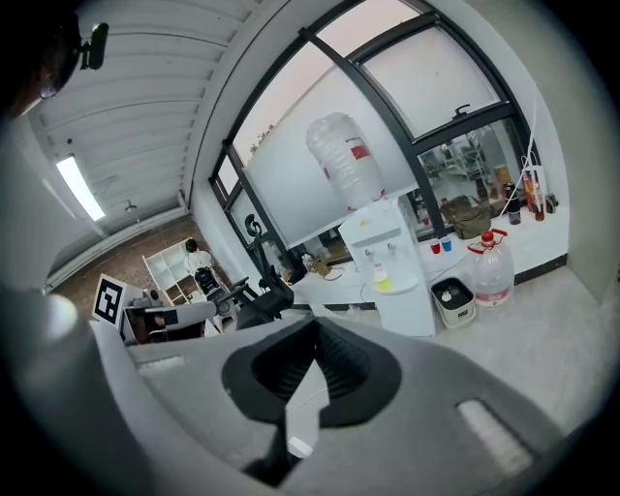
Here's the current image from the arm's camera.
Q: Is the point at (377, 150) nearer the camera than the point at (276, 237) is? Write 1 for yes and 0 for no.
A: 1
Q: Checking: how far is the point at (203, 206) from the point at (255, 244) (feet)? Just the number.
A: 6.8
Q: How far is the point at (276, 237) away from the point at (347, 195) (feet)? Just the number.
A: 4.7
